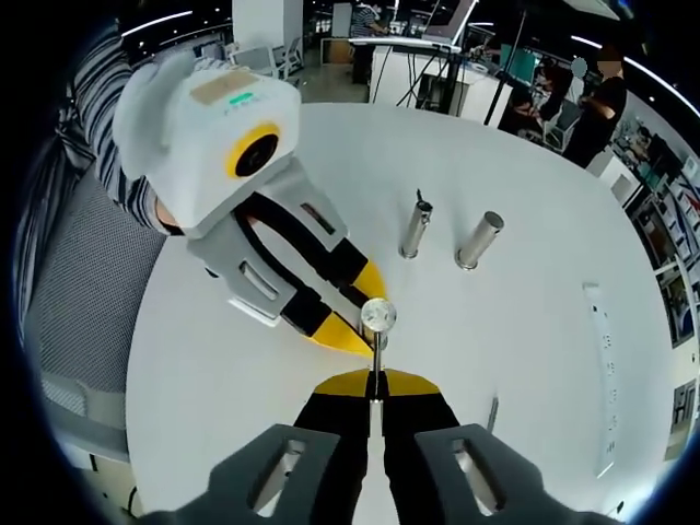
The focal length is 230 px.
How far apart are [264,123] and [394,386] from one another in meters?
0.113

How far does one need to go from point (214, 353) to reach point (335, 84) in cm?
379.4

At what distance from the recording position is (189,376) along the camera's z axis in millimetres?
144

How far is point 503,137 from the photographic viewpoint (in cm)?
42.1

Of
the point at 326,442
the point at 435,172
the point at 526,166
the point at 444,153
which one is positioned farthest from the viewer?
the point at 526,166

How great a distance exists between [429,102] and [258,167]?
259.2 centimetres

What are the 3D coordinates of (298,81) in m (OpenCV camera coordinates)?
(-1.064, -2.981, 2.681)

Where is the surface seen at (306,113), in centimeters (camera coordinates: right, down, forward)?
(-12.0, -32.1, 39.0)

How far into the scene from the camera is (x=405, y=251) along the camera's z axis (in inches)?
8.51

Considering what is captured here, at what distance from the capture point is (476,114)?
1491mm

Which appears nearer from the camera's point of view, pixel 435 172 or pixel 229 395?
pixel 229 395

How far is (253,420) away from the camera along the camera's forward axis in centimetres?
13.6

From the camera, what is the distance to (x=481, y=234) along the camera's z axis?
0.590 feet

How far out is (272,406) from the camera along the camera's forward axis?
145 mm

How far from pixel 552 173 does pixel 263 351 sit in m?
0.636

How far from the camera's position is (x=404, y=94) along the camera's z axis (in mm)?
1501

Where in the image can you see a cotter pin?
(377, 359)

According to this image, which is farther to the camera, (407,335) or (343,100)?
(343,100)
